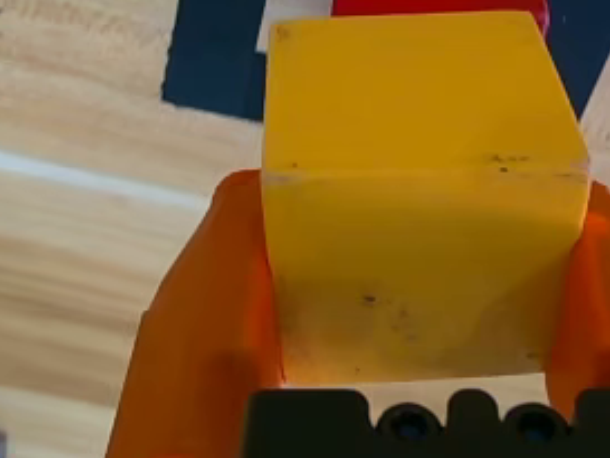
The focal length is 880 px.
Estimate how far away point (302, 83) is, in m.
0.122
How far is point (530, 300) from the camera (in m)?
0.126
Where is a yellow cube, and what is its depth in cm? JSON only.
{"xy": [418, 188], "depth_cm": 11.2}
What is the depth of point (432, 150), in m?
0.112
